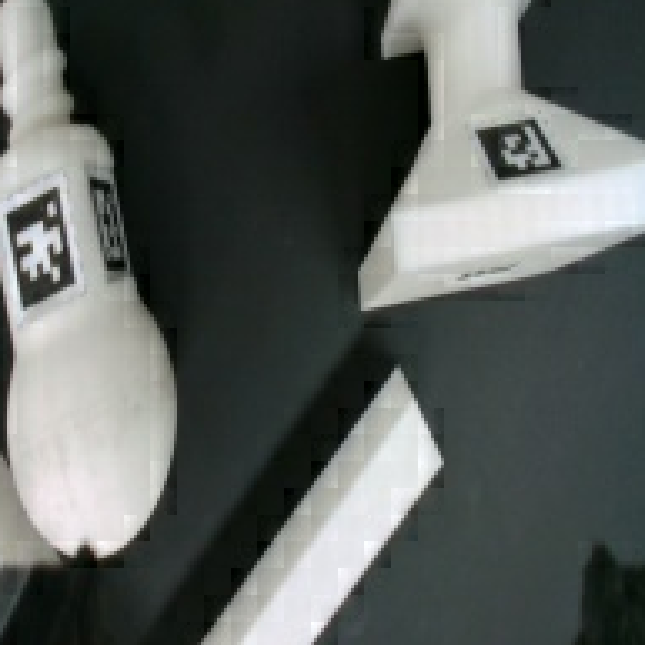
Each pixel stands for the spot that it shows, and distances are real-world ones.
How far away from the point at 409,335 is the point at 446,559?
0.066m

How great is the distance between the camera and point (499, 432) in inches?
9.90

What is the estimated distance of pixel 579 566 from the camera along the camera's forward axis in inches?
10.35

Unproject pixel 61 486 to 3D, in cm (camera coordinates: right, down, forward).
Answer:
(-8.8, 3.1, 17.7)

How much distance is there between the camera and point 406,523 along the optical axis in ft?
0.829

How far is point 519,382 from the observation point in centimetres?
24.9

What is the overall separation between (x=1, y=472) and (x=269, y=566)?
0.118m

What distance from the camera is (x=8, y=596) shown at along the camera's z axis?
2.88 inches

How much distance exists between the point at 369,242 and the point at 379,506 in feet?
0.215

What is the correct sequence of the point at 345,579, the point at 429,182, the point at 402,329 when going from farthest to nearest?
the point at 402,329, the point at 345,579, the point at 429,182

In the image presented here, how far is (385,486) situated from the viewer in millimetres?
217

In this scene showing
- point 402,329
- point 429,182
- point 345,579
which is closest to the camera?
point 429,182

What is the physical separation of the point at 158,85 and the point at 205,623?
14.0cm

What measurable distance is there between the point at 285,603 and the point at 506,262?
0.118 metres

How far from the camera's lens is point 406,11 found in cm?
19.5

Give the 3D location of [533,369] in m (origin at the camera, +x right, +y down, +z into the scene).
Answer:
(0.099, 0.012, 0.249)

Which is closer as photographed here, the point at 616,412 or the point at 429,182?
the point at 429,182

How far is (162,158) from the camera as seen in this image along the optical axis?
0.224 meters

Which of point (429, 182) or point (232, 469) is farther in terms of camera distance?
point (232, 469)

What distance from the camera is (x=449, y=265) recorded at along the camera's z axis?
0.154m

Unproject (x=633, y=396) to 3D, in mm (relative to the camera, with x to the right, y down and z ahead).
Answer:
(148, 20, 255)

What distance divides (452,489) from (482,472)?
0.049 ft

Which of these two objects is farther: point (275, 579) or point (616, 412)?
point (616, 412)
